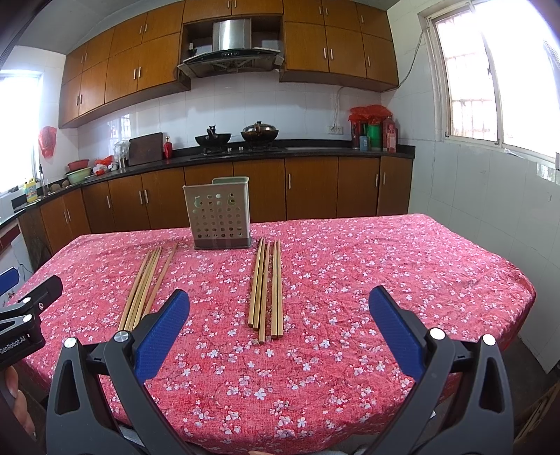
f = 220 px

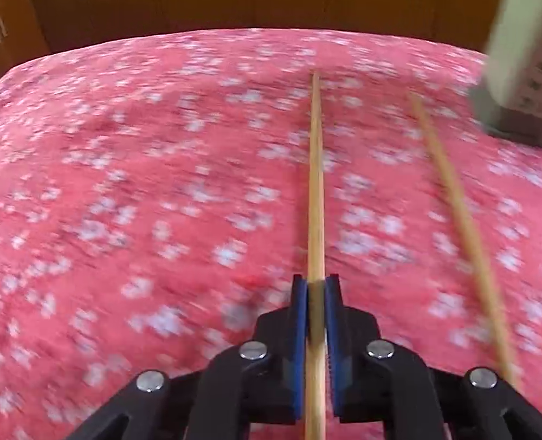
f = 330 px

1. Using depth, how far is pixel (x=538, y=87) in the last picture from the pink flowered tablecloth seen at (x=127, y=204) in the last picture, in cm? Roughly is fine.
roughly 25 centimeters
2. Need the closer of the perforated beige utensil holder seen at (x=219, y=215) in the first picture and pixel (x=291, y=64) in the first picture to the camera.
the perforated beige utensil holder seen at (x=219, y=215) in the first picture
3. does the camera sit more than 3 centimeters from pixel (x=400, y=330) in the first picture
yes
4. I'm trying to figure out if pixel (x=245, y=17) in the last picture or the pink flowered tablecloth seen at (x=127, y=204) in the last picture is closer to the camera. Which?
the pink flowered tablecloth seen at (x=127, y=204) in the last picture
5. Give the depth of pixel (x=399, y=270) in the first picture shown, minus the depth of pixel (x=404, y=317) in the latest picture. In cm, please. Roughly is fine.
23 centimeters
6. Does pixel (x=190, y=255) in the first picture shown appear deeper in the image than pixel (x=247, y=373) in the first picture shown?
yes
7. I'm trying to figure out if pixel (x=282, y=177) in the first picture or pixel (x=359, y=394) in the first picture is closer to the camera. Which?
pixel (x=359, y=394) in the first picture
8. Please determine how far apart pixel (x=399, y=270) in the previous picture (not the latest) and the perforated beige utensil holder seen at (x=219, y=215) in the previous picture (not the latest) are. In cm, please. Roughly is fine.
roughly 37 centimeters
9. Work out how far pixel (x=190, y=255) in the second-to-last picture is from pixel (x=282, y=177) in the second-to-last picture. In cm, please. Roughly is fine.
roughly 126 centimeters
